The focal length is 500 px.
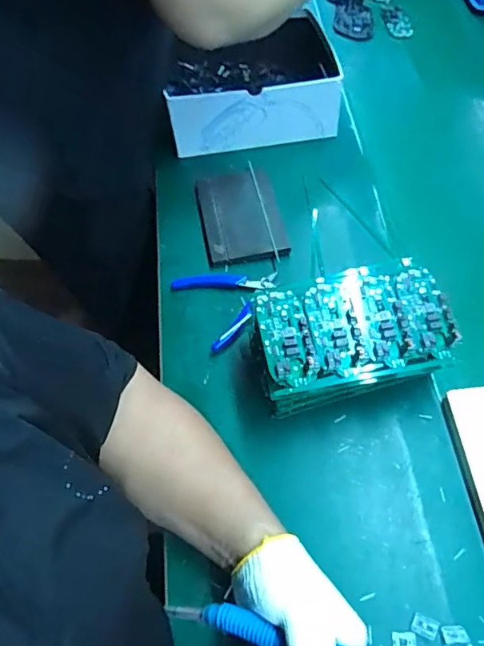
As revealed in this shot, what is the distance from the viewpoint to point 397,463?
1.582ft

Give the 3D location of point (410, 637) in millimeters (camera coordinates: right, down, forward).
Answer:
(144, 271, 392)

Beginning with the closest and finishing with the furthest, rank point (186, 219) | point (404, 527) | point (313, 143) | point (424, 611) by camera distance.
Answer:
point (424, 611), point (404, 527), point (186, 219), point (313, 143)

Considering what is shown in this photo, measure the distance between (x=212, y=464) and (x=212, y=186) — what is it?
15.97 inches

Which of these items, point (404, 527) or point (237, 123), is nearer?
point (404, 527)

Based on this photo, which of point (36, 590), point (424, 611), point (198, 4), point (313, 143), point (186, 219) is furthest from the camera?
point (313, 143)

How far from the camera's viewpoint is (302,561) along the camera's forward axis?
372mm

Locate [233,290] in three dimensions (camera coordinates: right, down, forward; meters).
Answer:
(-0.008, -0.036, 0.612)

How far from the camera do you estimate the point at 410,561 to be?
0.429 m

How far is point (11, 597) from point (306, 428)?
0.336 metres

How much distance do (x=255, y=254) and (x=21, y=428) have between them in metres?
0.403

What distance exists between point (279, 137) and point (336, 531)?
53.9cm

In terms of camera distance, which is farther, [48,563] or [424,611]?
[424,611]

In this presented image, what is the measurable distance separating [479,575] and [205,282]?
43.0 cm

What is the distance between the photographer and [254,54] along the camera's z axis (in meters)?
0.816

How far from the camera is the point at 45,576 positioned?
249 millimetres

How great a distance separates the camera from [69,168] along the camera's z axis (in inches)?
26.72

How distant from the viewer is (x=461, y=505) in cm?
46.1

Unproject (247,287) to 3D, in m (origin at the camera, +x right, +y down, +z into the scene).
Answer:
(0.009, -0.039, 0.608)

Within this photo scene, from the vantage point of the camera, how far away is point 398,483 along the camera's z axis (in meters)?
0.472

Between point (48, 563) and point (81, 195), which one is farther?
point (81, 195)

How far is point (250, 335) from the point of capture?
1.842 ft

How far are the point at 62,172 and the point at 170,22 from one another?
243 millimetres
